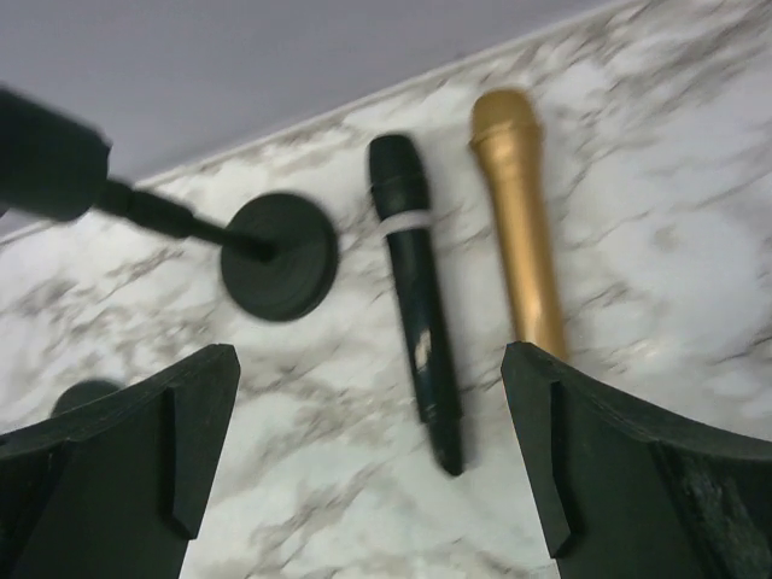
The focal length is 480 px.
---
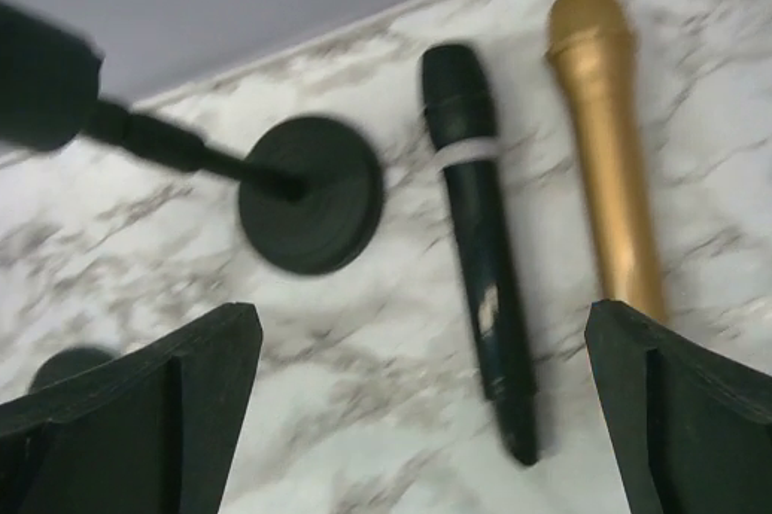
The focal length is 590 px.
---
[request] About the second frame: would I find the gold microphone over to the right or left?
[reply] Right
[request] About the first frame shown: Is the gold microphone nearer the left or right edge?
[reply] Right
